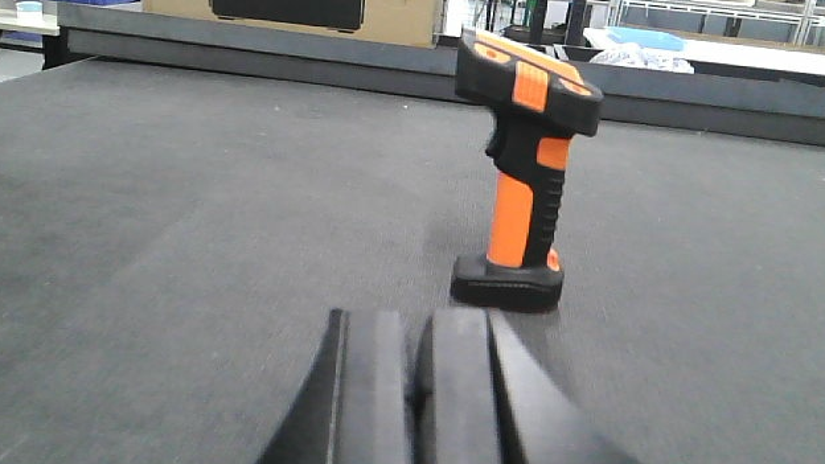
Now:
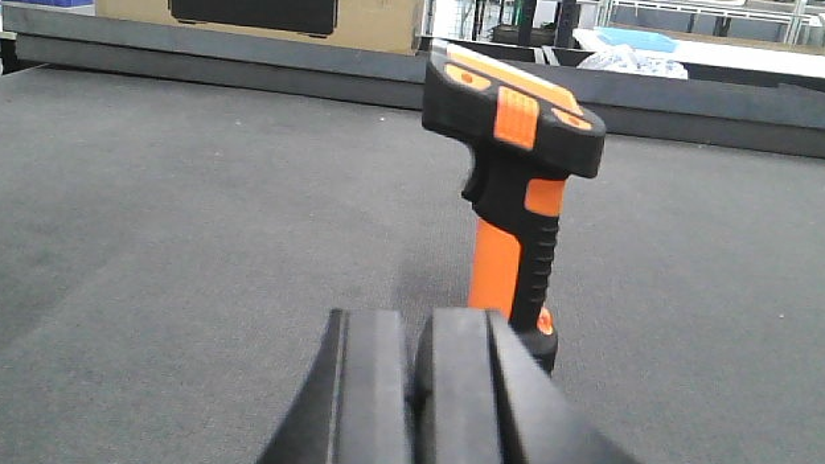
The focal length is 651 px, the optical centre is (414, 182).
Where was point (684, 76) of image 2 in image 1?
[690, 71]
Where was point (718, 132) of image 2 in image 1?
[718, 121]
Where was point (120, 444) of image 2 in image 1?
[170, 382]
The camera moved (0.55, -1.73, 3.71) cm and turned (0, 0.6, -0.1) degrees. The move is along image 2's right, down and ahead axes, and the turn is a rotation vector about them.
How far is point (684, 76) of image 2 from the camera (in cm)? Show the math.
In image 1: (690, 71)
Lens distortion: small
Corrected for the turn = (690, 71) rotated by (0, -0.6, 0.1) degrees = (682, 72)
Shift in y = 72 − 76 = -4 px, too small to triangulate
Estimated depth ≈ 157.3 cm
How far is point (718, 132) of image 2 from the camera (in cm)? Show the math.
In image 1: (718, 121)
Lens distortion: small
Corrected for the turn = (718, 121) rotated by (0, -0.6, 0.1) degrees = (710, 122)
Shift in y = 122 − 132 = -10 px
Pixels from centre = 122 − 182 = -60 px
Depth = (focal length × move down − pixels from centre × move ahead) / shift = (651 × (-1.73) − (-60) × 3.71) / (-10) = (-1126.23 − (-222.6)) / (-10) = -903.63 / (-10) = 90.4 cm
